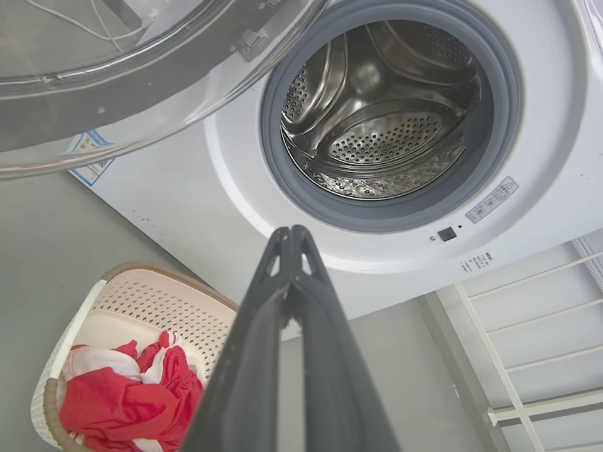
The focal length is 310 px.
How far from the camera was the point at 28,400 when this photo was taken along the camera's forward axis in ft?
1.24

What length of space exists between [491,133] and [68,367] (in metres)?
0.65

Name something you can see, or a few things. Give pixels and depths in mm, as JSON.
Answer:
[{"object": "white rack", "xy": [575, 339], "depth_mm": 1614}]

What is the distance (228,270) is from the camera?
2.032ft

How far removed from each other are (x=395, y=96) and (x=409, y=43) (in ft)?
0.40

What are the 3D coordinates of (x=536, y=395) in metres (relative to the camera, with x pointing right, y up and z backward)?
(1.320, -0.954, -1.705)

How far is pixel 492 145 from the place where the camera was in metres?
0.41

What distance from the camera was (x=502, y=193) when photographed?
454 mm

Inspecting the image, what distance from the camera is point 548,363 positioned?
1.68m

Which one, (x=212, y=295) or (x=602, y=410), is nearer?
(x=212, y=295)

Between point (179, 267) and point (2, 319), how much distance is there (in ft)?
0.94

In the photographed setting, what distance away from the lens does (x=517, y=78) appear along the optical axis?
364 mm

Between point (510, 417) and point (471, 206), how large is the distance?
1.95 meters

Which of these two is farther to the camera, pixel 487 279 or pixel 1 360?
pixel 487 279

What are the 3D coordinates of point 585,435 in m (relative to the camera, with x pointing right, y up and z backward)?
(1.502, -1.114, -1.565)

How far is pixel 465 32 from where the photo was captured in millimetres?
343

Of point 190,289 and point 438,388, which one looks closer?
point 190,289

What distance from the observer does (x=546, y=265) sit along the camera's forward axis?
1695 millimetres
